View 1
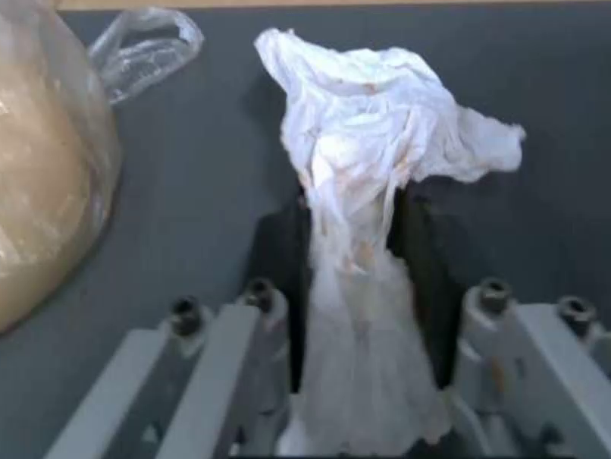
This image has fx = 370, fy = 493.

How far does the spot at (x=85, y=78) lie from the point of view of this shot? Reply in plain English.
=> About 0.134 metres from the camera.
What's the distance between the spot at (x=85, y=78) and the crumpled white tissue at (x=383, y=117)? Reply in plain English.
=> Roughly 0.107 metres in a straight line.
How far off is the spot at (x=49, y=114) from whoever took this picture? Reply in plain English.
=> Depth: 0.113 metres.
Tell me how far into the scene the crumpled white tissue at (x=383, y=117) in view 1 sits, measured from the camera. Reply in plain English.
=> The depth is 0.127 metres.
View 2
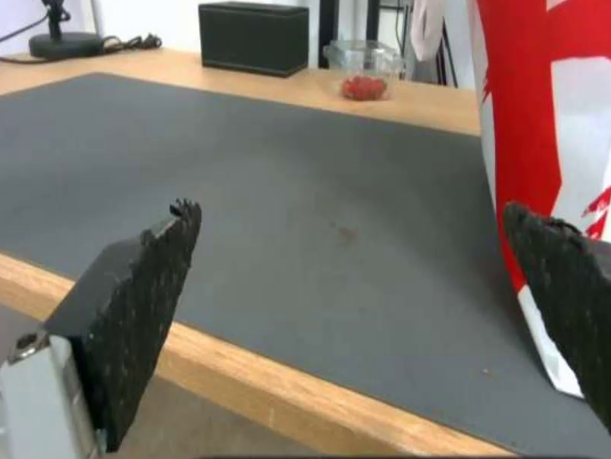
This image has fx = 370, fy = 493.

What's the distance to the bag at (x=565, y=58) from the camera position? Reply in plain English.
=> Roughly 0.179 metres.
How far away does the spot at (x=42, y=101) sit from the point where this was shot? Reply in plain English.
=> Approximately 0.584 metres.
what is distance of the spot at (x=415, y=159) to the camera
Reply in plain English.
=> It's 0.436 metres away.
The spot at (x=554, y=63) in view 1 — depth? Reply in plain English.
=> Close to 0.158 metres.
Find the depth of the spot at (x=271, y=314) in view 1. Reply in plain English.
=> About 0.084 metres.
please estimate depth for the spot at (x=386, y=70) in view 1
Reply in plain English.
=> 0.138 metres.
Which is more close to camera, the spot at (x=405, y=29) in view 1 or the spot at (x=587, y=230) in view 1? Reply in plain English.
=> Going with the spot at (x=587, y=230) in view 1.
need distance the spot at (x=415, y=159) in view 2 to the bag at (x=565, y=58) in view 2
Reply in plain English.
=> It's about 0.257 metres.
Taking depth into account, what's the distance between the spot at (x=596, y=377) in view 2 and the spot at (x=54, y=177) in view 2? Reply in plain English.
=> It's about 0.457 metres.
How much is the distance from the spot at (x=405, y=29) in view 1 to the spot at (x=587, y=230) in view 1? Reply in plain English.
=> The distance is about 0.103 metres.
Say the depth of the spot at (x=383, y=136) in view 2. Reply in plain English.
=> Depth: 0.494 metres.
